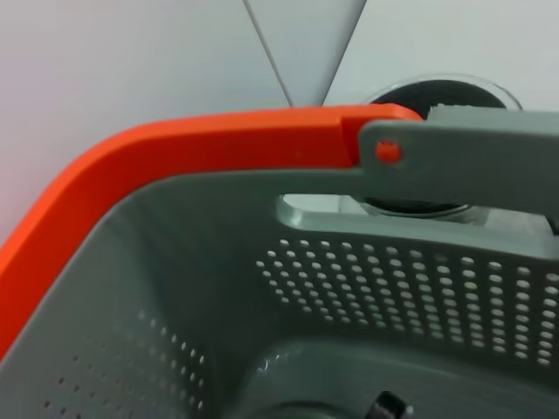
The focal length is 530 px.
Let me know how far beyond the point at (546, 178) the point at (134, 336) sits along the viewing direction. 9.8 centimetres, approximately.
What distance separates the orange handle seen at (175, 157) from the camera? The orange handle seen at (175, 157) sits about 20.9 centimetres away.
What's the range from the camera to the point at (514, 28)? 43.6 centimetres.
